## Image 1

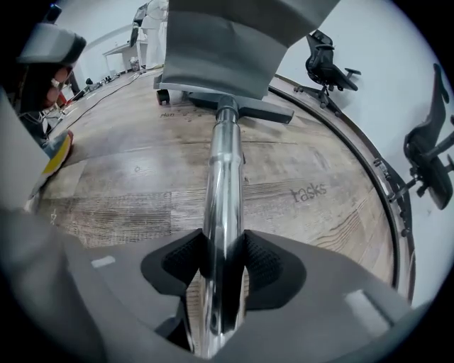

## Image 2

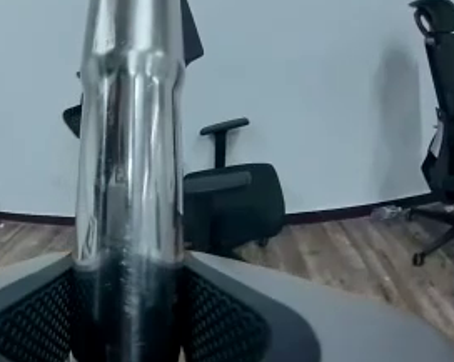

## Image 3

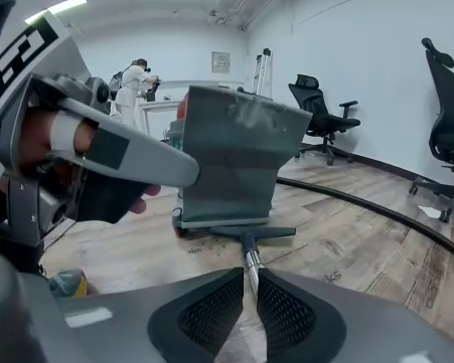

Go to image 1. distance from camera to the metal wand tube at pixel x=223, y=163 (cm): 10
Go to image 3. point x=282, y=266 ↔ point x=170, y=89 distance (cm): 413
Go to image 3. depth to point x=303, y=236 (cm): 44
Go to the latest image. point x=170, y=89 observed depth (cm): 335
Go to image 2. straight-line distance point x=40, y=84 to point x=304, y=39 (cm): 150
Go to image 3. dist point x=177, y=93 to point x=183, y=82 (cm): 30
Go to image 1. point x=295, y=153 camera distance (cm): 22
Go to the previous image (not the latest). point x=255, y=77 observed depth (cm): 124
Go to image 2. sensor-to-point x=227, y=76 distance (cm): 122
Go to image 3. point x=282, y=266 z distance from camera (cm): 34
